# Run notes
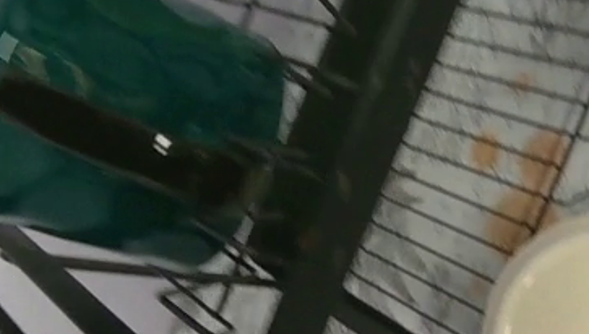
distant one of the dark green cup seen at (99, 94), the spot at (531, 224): the spot at (531, 224)
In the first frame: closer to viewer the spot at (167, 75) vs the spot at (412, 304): the spot at (167, 75)
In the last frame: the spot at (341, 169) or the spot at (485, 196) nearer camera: the spot at (341, 169)
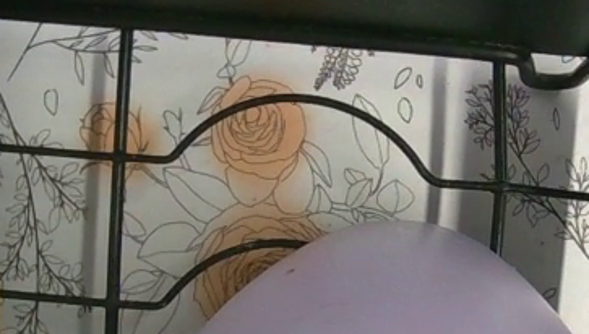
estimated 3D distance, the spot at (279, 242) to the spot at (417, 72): 59 mm
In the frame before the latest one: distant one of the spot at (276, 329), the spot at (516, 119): the spot at (516, 119)
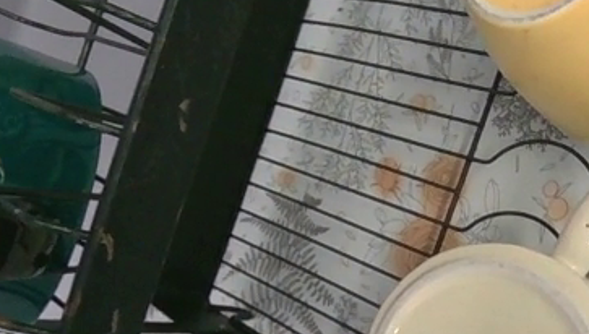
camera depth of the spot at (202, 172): 431 mm
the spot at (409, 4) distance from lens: 422 mm
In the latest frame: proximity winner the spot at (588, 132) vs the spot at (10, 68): the spot at (10, 68)
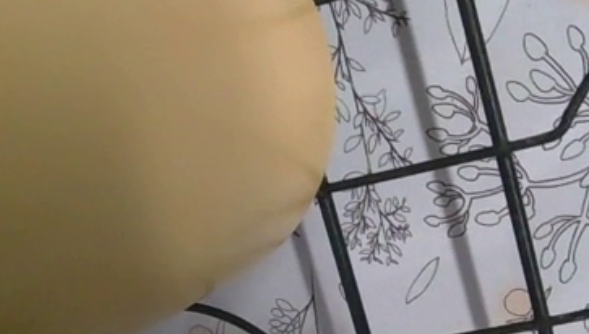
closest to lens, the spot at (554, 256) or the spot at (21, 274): the spot at (21, 274)
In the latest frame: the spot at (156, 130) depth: 84 mm
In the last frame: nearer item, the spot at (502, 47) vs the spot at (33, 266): the spot at (33, 266)
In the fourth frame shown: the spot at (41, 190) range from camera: 71 mm
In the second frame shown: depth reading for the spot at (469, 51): 162 mm
